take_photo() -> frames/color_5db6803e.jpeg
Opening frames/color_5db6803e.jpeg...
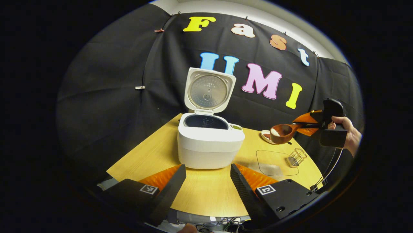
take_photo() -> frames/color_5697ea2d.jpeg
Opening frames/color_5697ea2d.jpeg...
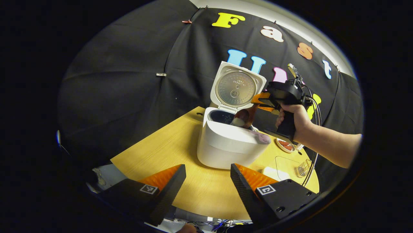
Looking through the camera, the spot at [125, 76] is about 464 mm away.
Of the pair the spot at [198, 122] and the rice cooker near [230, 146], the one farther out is the spot at [198, 122].
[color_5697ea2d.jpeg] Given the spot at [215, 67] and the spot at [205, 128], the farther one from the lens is the spot at [215, 67].
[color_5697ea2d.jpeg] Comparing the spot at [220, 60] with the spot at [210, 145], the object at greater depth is the spot at [220, 60].
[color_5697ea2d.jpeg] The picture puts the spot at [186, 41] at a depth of 688 mm.
